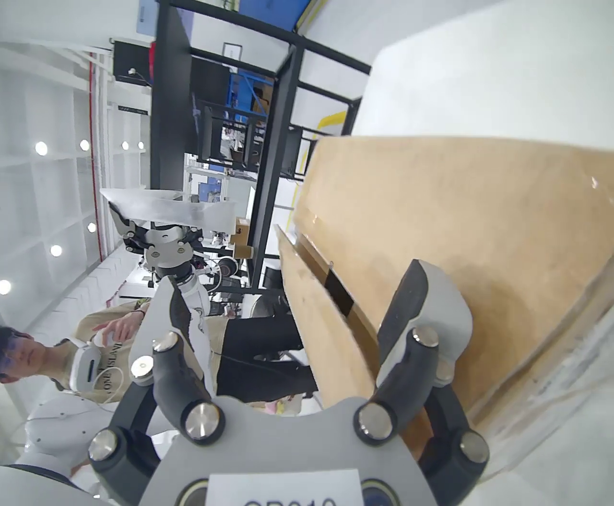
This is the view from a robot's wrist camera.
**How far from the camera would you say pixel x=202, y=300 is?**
about 47.3 cm

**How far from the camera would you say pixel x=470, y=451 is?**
about 6.3 cm

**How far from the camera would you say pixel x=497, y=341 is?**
about 8.3 cm

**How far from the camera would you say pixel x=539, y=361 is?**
about 7.7 cm

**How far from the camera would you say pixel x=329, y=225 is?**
about 22.0 cm

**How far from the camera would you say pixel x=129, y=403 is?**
about 7.2 cm

